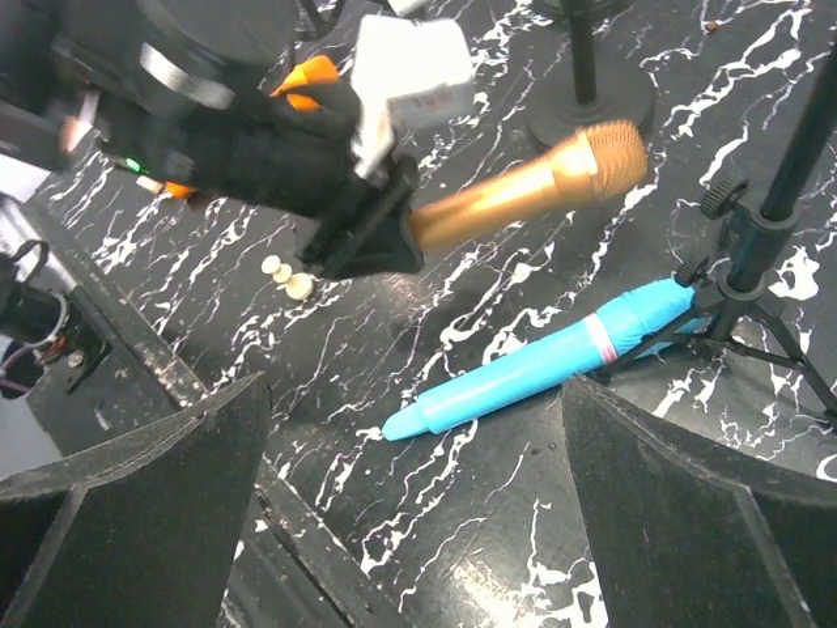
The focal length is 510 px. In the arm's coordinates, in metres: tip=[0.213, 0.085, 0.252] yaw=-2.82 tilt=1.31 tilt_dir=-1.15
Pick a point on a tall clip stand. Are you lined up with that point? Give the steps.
Tall clip stand: at (763, 228)
Where the gripper would land if it went straight down: (533, 484)
Offset right in the picture ~ 0.123 m
Offset up in the picture ~ 0.076 m
Picture right, in the arm's axes = (cos(yaw), sin(yaw)) = (cos(-2.82), sin(-2.82)) = (-0.949, -0.316)
Picture up, in the arm's axes = (-sin(yaw), cos(yaw)) = (0.316, -0.949)
Move = offset right * picture right + offset up * picture up = 0.123 * (-0.949, -0.316) + 0.076 * (0.316, -0.949) = (-0.093, -0.111) m
Goal = tip + move = (0.213, 0.085) + (-0.093, -0.111) = (0.120, -0.026) m
Distance to move = sqrt((-0.093)**2 + (-0.111)**2) = 0.145 m
Lined up (within 0.02 m)? 0.145 >= 0.02, so no
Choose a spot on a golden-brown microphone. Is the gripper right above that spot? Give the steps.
Golden-brown microphone: at (594, 166)
Where the gripper would land if it went straight down: (533, 484)
Offset right in the picture ~ 0.067 m
Offset up in the picture ~ 0.161 m
Picture right, in the arm's axes = (cos(yaw), sin(yaw)) = (cos(-2.82), sin(-2.82)) = (-0.949, -0.316)
Picture up, in the arm's axes = (-sin(yaw), cos(yaw)) = (0.316, -0.949)
Move = offset right * picture right + offset up * picture up = 0.067 * (-0.949, -0.316) + 0.161 * (0.316, -0.949) = (-0.013, -0.174) m
Goal = tip + move = (0.213, 0.085) + (-0.013, -0.174) = (0.200, -0.089) m
Distance to move = sqrt((-0.013)**2 + (-0.174)**2) = 0.174 m
Lined up (within 0.02 m)? 0.174 >= 0.02, so no
